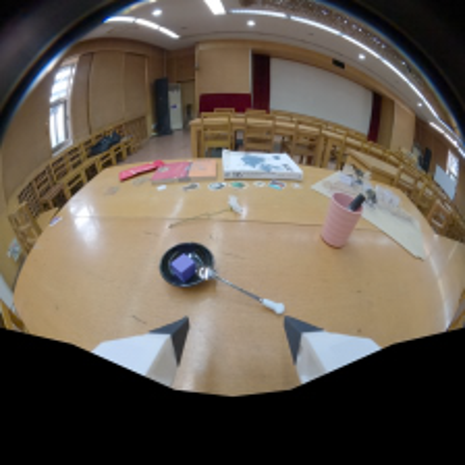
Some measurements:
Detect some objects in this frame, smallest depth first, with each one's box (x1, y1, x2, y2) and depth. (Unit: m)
1. purple cube: [170, 253, 195, 282], 0.276 m
2. metal spoon: [197, 266, 284, 313], 0.283 m
3. black marker: [349, 193, 365, 212], 0.312 m
4. black bowl: [160, 243, 214, 286], 0.320 m
5. pink cup: [322, 193, 363, 247], 0.331 m
6. white flower: [228, 195, 243, 214], 0.461 m
7. pink booklet: [152, 162, 191, 183], 0.610 m
8. pink booklet: [118, 160, 164, 181], 0.650 m
9. wooden chair: [201, 112, 232, 156], 2.025 m
10. wooden chair: [243, 114, 274, 152], 2.192 m
11. wooden chair: [282, 120, 324, 166], 2.228 m

